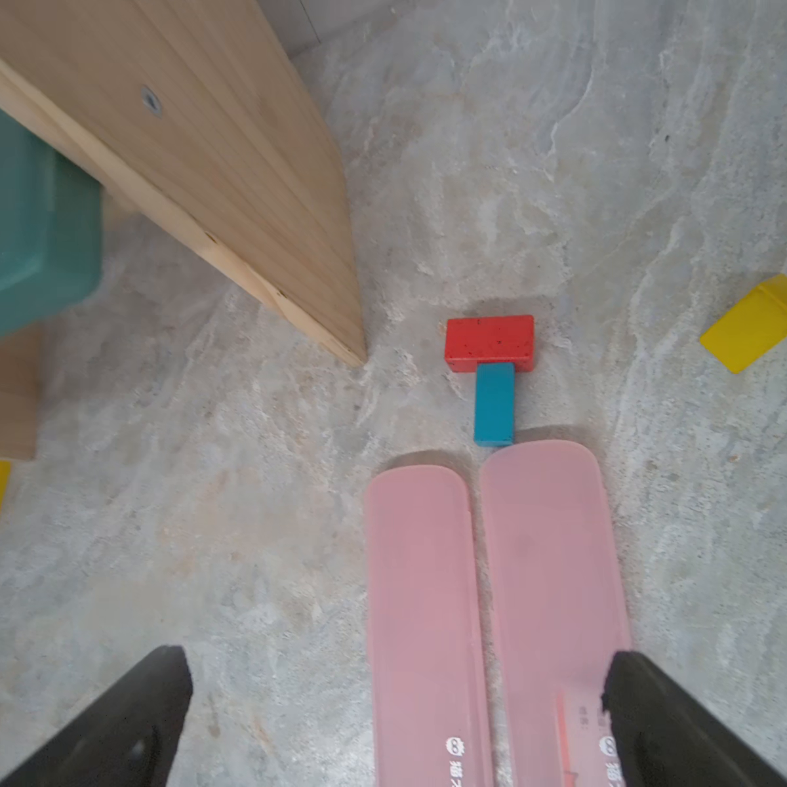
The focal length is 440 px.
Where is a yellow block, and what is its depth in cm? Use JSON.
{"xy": [774, 307], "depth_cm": 24.7}
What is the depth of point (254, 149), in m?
0.25
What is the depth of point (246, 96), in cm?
25.5
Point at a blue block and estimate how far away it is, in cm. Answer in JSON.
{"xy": [494, 375], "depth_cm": 30.0}
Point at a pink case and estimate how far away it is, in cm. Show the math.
Position in the image: (433, 744)
Edge pixels: (367, 631), (479, 624)
Span in the image = sqrt((479 - 367)**2 + (631 - 624)**2) = 112 px
Physical span ~ 8.1 cm
Depth = focal length * physical span / span in the image = 440 * 8.1 / 112 = 31.8 cm
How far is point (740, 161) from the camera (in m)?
0.29
